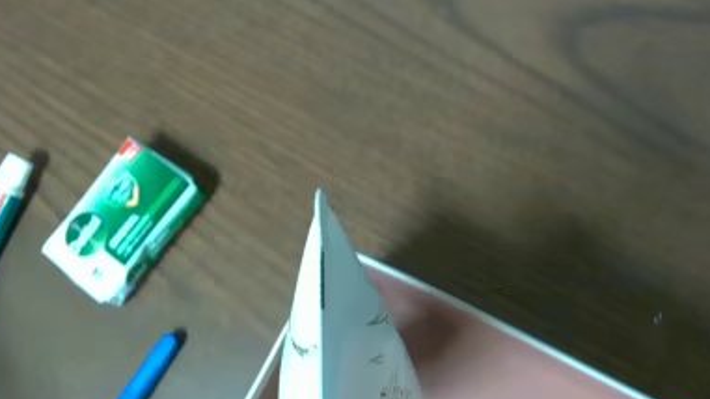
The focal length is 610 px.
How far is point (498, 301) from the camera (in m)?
0.329
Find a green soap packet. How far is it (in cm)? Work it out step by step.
Position in the image: (140, 202)
Edge pixels: (76, 283), (171, 163)
Size in pixels = √((171 - 76)² + (283 - 163)²) = 153 px
Actual size ≈ 8.9 cm
Distance from the camera = focal length · actual size / size in pixels = 610 · 8.9 / 153 = 35.5 cm
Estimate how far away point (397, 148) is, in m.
0.354
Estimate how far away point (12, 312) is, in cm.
38.7
